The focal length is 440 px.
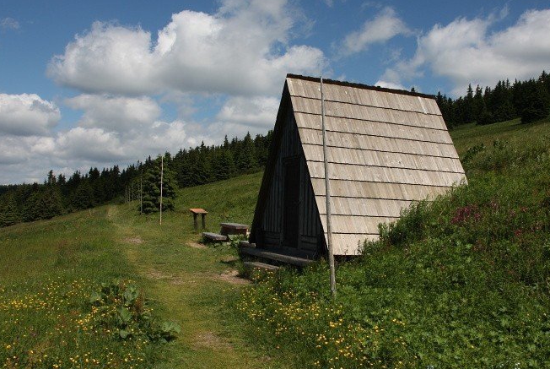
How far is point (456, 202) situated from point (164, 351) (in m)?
8.35

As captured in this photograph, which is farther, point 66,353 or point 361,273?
point 361,273

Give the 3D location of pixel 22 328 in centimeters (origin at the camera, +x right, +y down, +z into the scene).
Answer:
(-420, 241, 768)

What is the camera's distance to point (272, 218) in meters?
16.2

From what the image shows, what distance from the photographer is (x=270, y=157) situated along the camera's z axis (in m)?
16.2

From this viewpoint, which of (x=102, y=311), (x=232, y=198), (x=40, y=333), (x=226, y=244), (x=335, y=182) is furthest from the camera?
(x=232, y=198)

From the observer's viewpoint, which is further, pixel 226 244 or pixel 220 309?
pixel 226 244

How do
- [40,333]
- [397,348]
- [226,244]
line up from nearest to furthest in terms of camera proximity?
[397,348] < [40,333] < [226,244]

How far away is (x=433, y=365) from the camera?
5683 mm

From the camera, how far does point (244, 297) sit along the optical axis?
10.6 meters

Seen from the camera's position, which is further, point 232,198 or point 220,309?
point 232,198

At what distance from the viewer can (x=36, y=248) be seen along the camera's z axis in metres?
21.3

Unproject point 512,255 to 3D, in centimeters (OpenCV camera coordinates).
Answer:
(463, 138, 828)

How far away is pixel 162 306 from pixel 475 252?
23.7 feet

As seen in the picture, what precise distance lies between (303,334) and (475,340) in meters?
2.77

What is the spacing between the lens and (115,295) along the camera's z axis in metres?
9.81

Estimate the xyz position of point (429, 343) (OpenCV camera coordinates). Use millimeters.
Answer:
(2312, 2365, 6386)

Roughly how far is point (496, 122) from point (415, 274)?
77.8 m

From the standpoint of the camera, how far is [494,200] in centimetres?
1070

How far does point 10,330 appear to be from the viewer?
7.60 m

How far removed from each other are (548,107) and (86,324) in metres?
72.1

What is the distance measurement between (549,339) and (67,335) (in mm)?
7316

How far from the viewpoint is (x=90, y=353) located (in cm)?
668
